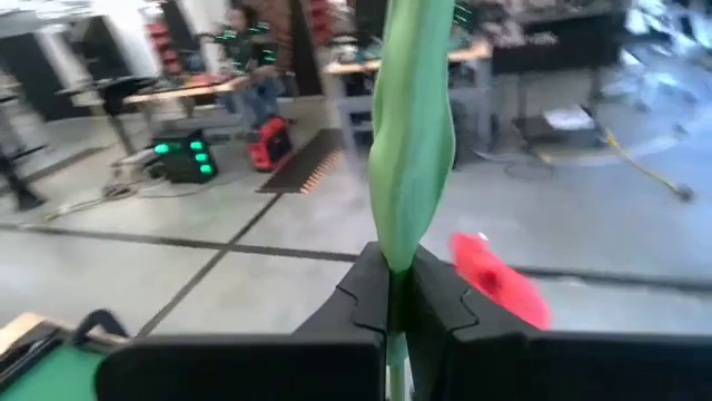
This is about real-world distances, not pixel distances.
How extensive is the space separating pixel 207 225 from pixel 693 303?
107.08 inches

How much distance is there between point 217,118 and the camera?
3261 millimetres

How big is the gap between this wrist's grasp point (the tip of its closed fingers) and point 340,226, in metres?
2.244

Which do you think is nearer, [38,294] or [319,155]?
[38,294]

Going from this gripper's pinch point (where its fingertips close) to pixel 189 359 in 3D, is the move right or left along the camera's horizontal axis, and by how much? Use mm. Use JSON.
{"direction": "left", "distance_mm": 26}

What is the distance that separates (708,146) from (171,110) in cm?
424.0

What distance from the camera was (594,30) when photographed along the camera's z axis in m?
2.530

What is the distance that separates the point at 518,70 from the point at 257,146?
2.261 m

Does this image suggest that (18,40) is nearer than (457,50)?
No

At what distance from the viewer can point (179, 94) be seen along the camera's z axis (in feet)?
9.999

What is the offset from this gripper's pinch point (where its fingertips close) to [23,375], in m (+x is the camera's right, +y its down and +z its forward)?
(-0.565, 0.281, 0.494)

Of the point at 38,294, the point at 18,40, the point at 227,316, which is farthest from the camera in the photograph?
the point at 18,40

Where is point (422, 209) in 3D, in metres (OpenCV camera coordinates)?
(0.018, 0.003, 0.094)

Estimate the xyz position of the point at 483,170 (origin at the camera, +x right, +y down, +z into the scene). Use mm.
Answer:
(941, -191, 2637)

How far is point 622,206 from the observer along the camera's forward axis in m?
2.007

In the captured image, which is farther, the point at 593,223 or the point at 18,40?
the point at 18,40

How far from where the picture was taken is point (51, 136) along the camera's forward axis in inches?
198.91

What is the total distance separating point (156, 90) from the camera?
126.04 inches

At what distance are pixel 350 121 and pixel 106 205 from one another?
92.33 inches

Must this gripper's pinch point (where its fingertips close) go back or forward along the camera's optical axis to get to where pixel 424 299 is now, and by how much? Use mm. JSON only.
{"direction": "back", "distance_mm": 38}

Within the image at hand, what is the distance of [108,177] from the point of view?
381.1 centimetres

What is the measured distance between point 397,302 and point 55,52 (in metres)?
6.041

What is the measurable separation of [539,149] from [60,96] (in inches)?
228.17

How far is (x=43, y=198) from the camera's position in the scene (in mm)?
3594

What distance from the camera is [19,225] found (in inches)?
125.82

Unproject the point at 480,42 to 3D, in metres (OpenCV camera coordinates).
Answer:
(0.873, -1.072, 2.502)

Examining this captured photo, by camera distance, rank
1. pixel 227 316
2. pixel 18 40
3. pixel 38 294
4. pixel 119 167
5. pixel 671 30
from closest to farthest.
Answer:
pixel 227 316 → pixel 38 294 → pixel 671 30 → pixel 119 167 → pixel 18 40
